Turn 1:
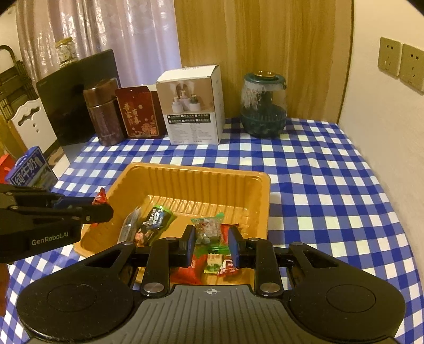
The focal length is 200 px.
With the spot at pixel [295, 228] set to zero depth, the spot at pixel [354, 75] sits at 3.8 inches.
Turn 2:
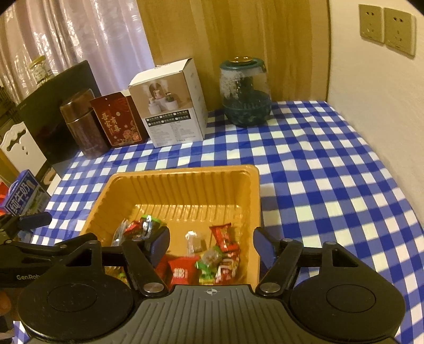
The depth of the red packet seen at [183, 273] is 9.3 inches.
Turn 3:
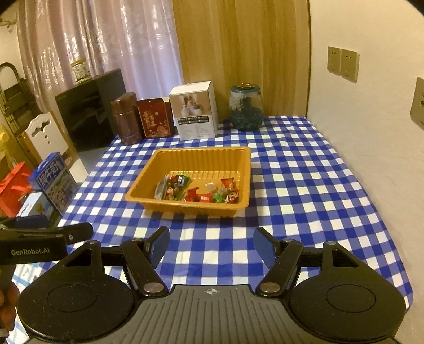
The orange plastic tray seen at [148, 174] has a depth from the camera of 19.8 inches.
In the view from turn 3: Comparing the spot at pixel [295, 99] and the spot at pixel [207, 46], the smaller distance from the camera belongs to the spot at pixel [207, 46].
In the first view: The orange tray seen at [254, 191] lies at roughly 12.7 inches from the camera.
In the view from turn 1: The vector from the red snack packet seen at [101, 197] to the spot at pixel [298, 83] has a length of 22.7 inches.
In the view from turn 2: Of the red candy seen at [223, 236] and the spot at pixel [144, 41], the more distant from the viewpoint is the spot at pixel [144, 41].
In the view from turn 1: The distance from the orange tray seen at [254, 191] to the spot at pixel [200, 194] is 3.9 inches.
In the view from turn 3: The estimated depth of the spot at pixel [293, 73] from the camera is 25.8 inches.
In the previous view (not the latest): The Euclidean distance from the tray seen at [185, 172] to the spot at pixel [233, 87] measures 9.2 inches.
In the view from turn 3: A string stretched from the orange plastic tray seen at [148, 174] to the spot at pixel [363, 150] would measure 23.2 inches.
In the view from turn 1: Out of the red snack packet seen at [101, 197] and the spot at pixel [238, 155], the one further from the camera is the spot at pixel [238, 155].
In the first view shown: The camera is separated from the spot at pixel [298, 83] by 19.5 inches.
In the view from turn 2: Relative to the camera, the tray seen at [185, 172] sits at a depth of 12.3 inches.
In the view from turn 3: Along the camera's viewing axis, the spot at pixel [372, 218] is 13.9 inches out.
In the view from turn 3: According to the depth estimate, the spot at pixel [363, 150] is 16.4 inches from the camera.
